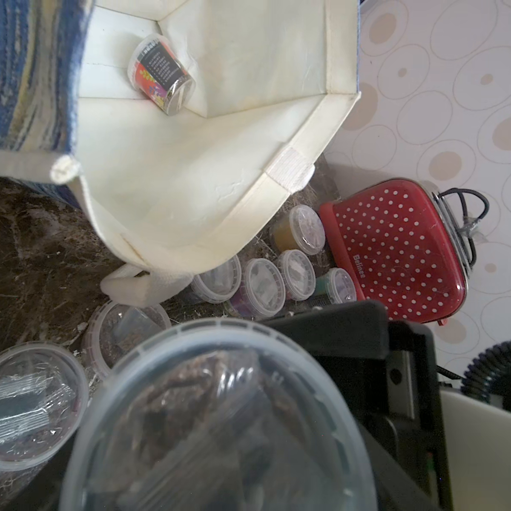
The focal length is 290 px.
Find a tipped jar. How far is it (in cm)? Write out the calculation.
Position in the image: (162, 76)
Edges: (137, 90), (179, 62)
Apparent size = sqrt((179 - 137)^2 + (90 - 62)^2) = 50 px
Real size ≈ 6.3 cm
Depth = focal length * real size / apparent size = 290 * 6.3 / 50 = 36.5 cm
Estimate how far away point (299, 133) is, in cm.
27.2
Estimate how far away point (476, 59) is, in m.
0.569
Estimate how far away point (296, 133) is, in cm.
27.4
